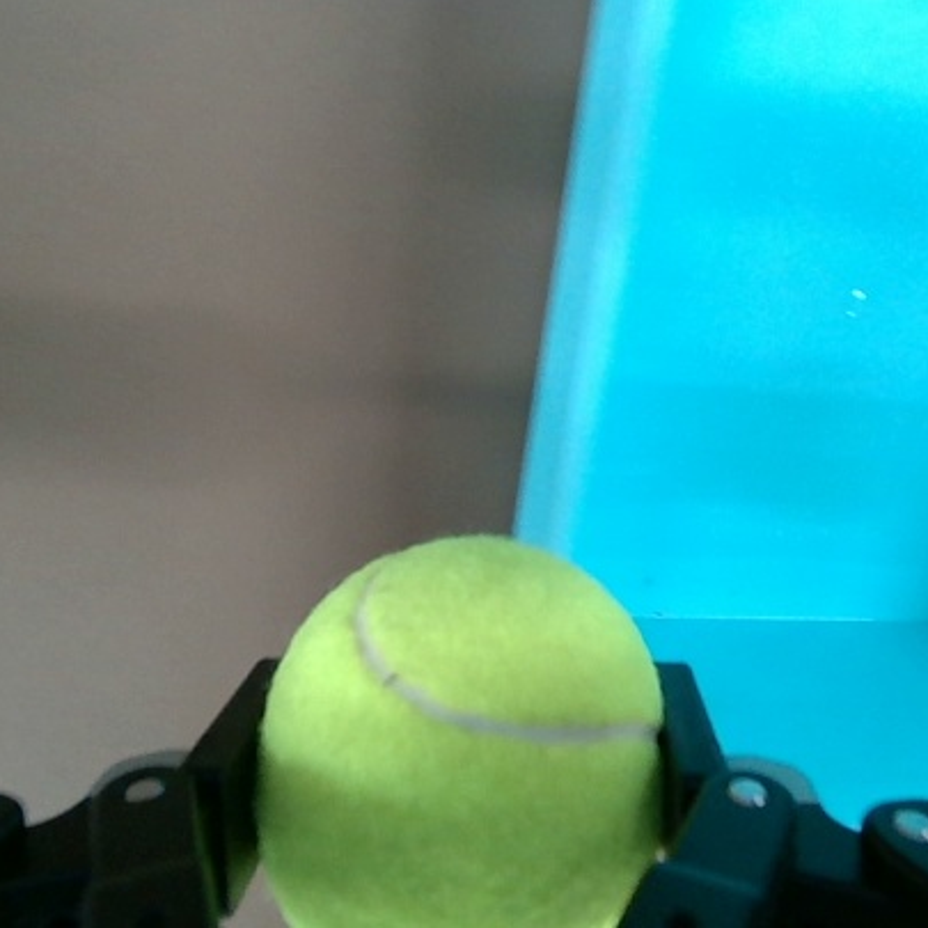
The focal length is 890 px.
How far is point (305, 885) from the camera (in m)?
0.119
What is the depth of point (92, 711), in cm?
35.4
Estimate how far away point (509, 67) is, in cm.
27.3
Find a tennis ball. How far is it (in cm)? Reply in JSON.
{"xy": [464, 720], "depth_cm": 11.7}
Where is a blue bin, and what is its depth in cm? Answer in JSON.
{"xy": [901, 413], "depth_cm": 35.9}
